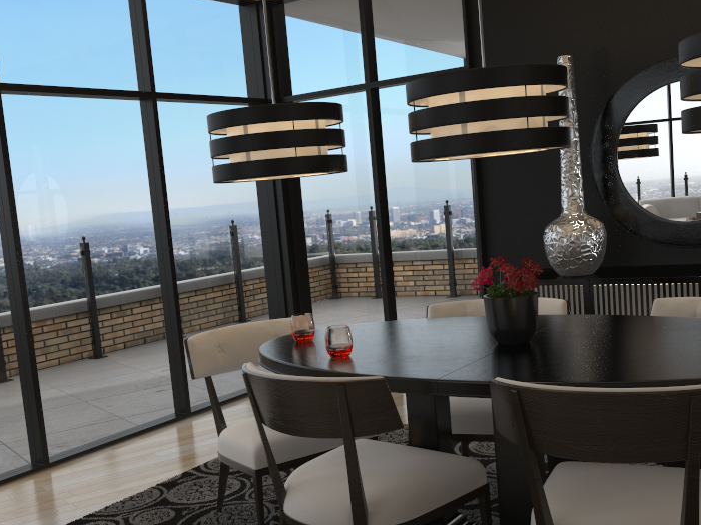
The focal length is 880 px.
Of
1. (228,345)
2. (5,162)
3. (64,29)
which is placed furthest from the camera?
(64,29)

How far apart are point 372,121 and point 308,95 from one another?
55 centimetres

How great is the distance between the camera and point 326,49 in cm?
618

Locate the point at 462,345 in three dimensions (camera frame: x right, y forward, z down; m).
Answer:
(0.39, 3.08, 0.29)

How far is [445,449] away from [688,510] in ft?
3.97

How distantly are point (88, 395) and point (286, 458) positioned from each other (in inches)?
83.1

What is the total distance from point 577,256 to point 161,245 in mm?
2513

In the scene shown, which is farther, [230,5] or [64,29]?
[230,5]

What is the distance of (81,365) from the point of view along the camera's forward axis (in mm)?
4979

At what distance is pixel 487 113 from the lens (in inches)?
109

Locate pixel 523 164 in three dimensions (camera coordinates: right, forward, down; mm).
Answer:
(1065, 5518, -603)

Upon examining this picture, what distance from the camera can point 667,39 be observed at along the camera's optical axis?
16.4 ft

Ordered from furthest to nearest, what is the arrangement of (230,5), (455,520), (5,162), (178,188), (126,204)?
(230,5) → (178,188) → (126,204) → (5,162) → (455,520)

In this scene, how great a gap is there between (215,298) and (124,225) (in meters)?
0.91

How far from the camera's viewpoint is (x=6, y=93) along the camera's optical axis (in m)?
4.65

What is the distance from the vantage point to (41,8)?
485cm

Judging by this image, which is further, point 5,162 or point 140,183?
point 140,183

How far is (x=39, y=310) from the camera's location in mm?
4761

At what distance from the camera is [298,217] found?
647cm

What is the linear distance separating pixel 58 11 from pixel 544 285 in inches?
122

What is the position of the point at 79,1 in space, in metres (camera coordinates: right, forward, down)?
(-1.54, 5.07, -1.48)

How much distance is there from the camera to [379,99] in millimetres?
6007

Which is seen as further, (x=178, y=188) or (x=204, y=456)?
(x=178, y=188)
